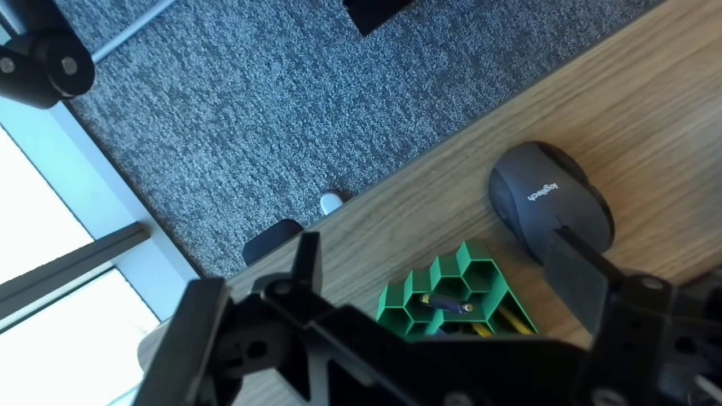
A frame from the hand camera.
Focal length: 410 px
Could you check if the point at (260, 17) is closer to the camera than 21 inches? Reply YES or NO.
NO

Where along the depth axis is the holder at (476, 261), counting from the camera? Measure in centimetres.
30.2 centimetres

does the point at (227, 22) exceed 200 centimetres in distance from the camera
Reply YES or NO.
NO

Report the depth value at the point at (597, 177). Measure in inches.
12.4 inches

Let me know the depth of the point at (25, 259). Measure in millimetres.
998 millimetres

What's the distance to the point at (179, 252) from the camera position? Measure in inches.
47.2 inches

